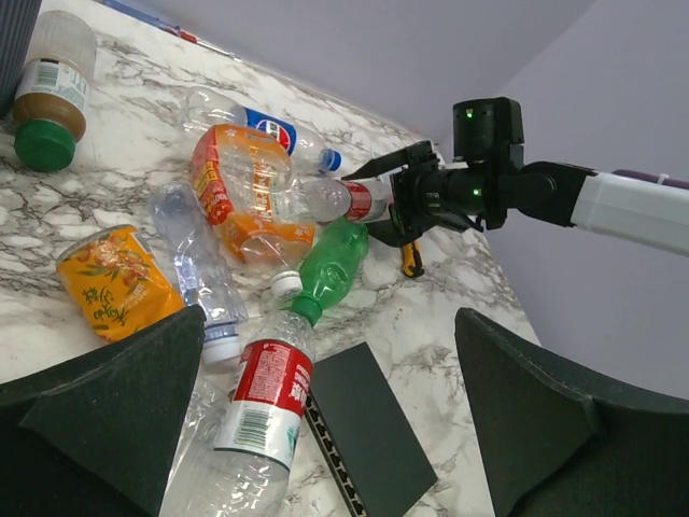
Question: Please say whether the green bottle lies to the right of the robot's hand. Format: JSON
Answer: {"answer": false}

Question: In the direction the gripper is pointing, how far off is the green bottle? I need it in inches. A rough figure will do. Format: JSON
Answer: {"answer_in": 8}

